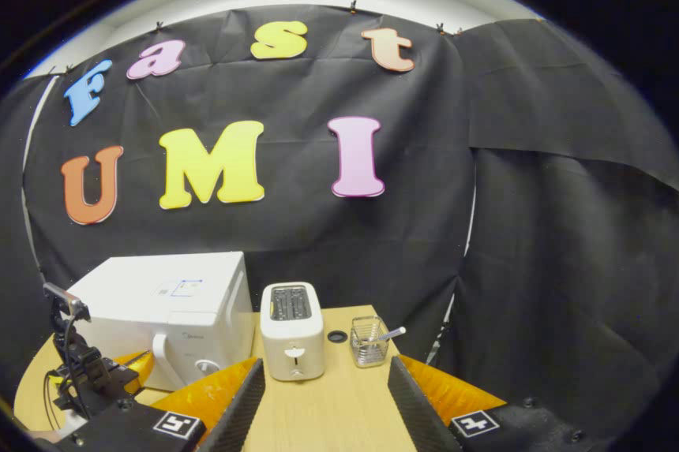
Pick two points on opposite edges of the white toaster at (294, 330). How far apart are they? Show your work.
Actual size ≈ 12.3 cm
Edge pixels: (262, 333), (323, 329)
Size in pixels = √((323 − 262)² + (333 − 329)²) = 61 px
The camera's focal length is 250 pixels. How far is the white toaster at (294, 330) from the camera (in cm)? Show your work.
Distance = focal length × actual size / size in pixels = 250 × 12.3 / 61 = 50.4 cm
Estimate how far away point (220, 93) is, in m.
0.622
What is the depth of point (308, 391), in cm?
48.9
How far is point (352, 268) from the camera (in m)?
0.882
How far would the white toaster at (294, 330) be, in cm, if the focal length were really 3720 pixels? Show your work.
Distance = focal length × actual size / size in pixels = 3720 × 12.3 / 61 = 750.1 cm
